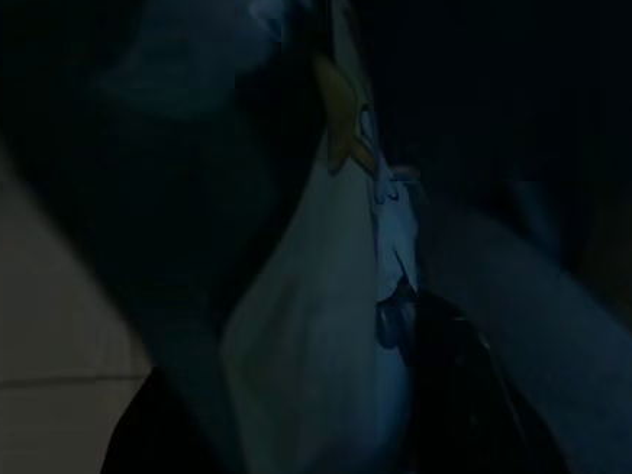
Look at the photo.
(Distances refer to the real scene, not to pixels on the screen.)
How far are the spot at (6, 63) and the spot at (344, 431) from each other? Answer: The distance is about 5.8 cm.
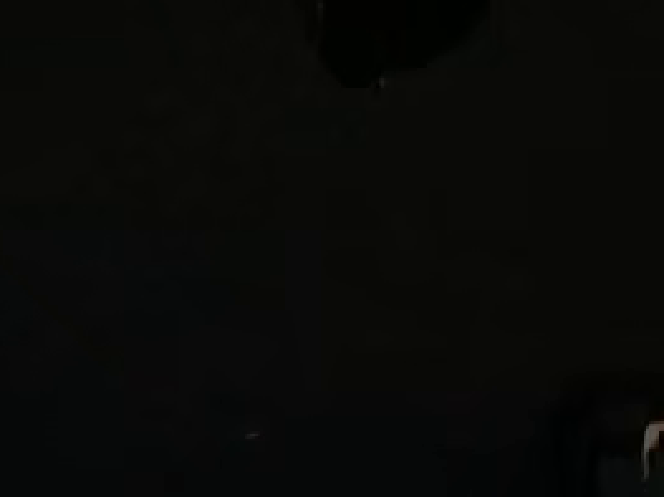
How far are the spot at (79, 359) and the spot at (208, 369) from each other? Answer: The distance is about 7.4 cm.
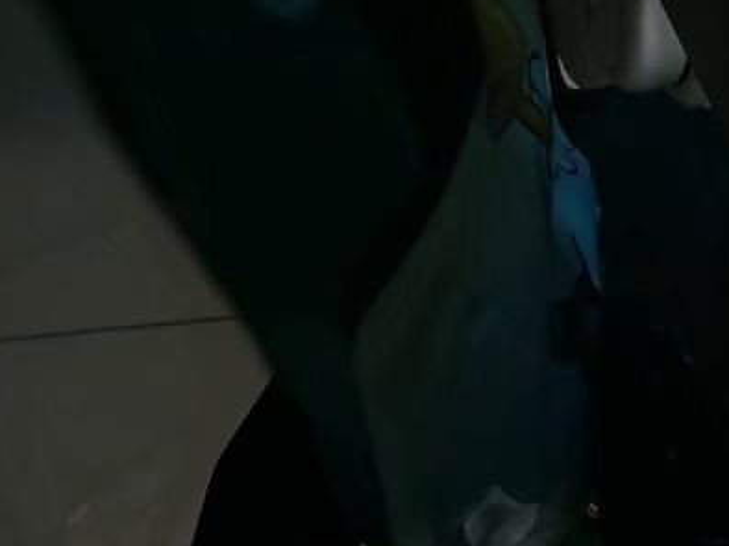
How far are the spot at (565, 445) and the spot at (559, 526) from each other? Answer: The distance is about 1.0 cm.
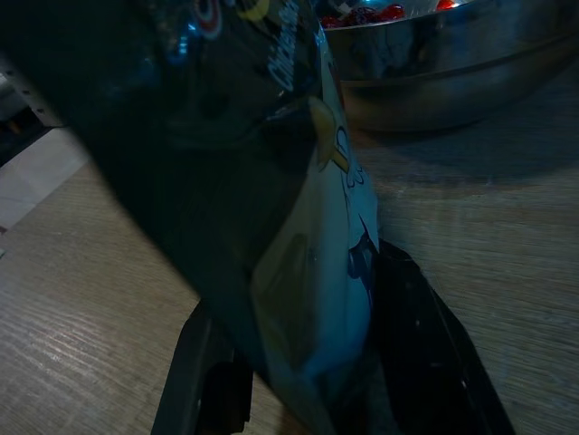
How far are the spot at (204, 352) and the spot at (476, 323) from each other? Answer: The distance is about 7.3 cm.
